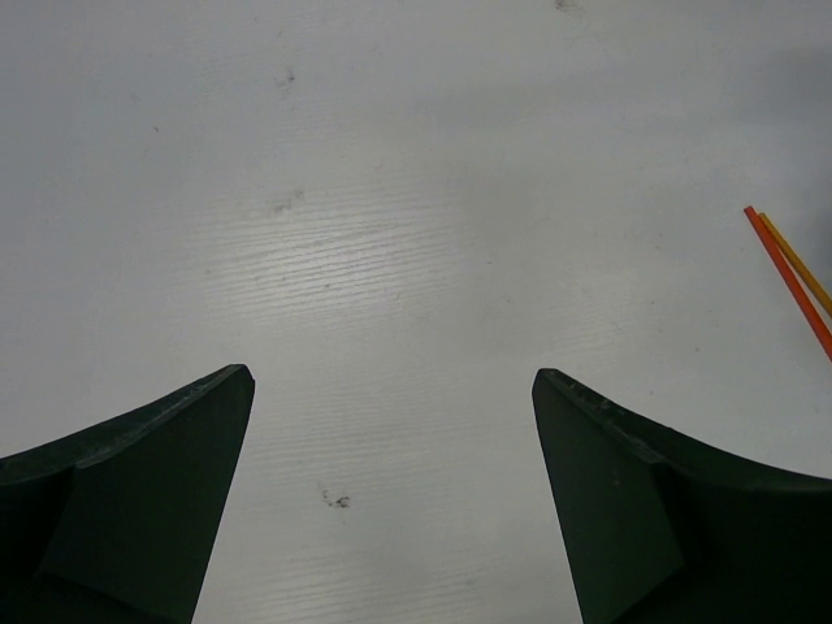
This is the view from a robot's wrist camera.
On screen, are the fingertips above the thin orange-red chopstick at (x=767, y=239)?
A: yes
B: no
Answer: B
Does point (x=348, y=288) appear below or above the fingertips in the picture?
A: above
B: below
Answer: A
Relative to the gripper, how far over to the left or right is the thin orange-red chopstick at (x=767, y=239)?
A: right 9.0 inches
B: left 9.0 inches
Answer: A
